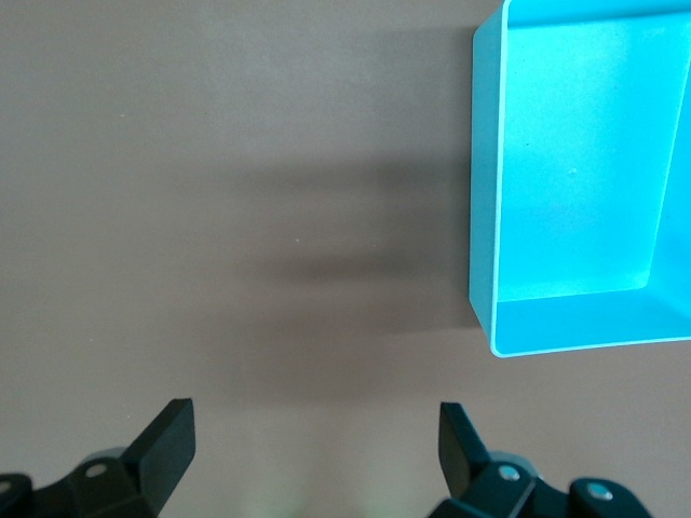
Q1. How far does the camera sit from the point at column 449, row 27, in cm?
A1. 40.6

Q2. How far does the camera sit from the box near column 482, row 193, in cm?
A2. 41.4

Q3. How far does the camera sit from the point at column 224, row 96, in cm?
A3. 41.7

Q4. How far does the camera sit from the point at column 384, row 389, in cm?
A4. 53.7

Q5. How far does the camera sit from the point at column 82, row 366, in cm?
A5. 50.7

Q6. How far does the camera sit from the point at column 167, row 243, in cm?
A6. 46.2

